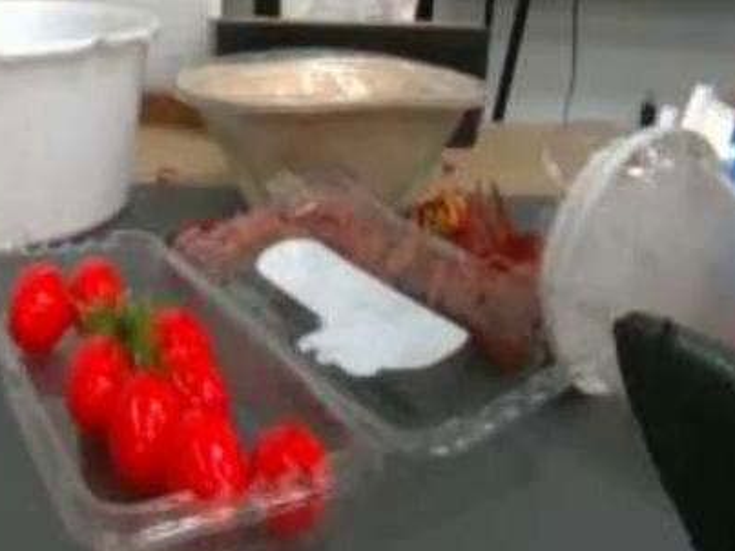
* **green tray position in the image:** not in frame
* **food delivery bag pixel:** not in the image
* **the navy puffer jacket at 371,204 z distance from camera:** not in frame
